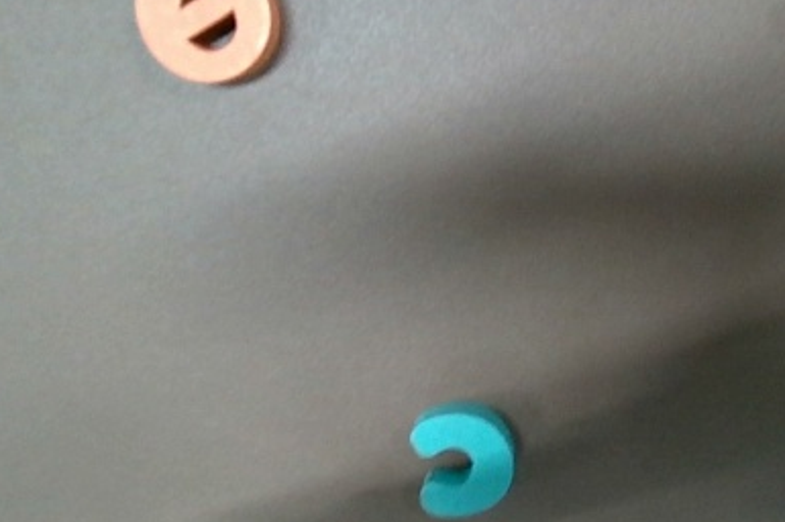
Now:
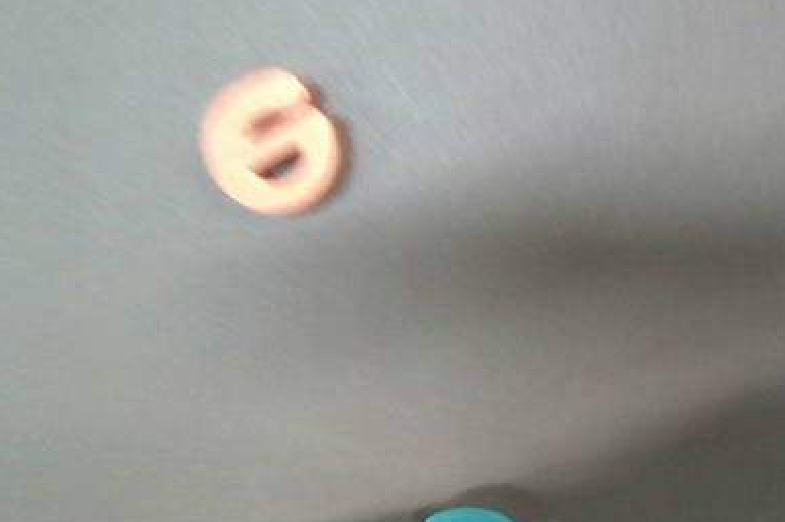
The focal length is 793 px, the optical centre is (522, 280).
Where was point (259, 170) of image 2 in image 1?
[194, 38]
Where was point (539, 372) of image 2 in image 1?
[489, 239]
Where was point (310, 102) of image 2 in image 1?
out of view
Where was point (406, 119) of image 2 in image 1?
out of view
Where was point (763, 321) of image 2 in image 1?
[709, 181]
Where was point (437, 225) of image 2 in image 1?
[380, 93]
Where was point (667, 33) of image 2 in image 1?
out of view
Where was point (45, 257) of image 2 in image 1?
out of view
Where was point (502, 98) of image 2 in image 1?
out of view
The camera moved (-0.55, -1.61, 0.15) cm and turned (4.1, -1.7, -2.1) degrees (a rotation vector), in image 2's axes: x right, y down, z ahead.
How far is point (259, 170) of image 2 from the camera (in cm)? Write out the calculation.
Same point in image 1: (194, 38)
Lens distortion: small
Without the rotation = (194, 38) rotated by (-4.1, 1.7, 2.1) degrees = (235, 90)
Disparity in y = 90 − 170 = -80 px
Pixels from centre = 90 − 280 = -190 px
Depth = (focal length × move down − pixels from centre × move ahead) ÷ disparity = (793 × (-1.61) − (-190) × 0.15) ÷ (-80) = (-1276.73 − (-28.5)) ÷ (-80) = -1248.23 ÷ (-80) = 15.6 cm
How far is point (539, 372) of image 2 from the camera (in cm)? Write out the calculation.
Same point in image 1: (489, 239)
Lens distortion: small
Without the rotation = (489, 239) rotated by (-4.1, 1.7, 2.1) degrees = (513, 295)
Disparity in y = 295 − 372 = -77 px
Pixels from centre = 295 − 280 = 15 px
Depth = (focal length × move down − pixels from centre × move ahead) ÷ disparity = (793 × (-1.61) − 15 × 0.15) ÷ (-77) = (-1276.73 − 2.25) ÷ (-77) = -1278.98 ÷ (-77) = 16.6 cm
